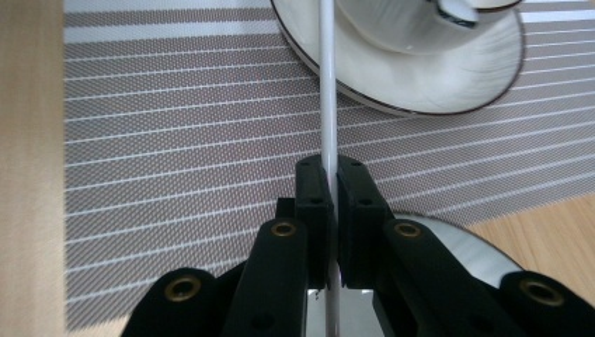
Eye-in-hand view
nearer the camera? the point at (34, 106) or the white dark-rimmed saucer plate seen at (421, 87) The point at (34, 106)
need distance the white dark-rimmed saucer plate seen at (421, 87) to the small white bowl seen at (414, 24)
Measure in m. 0.062 m
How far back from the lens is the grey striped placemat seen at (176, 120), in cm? 17.0 cm
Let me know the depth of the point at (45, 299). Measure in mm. 131 mm
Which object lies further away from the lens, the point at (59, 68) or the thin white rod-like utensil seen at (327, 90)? The point at (59, 68)
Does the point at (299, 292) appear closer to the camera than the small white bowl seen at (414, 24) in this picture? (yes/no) Yes
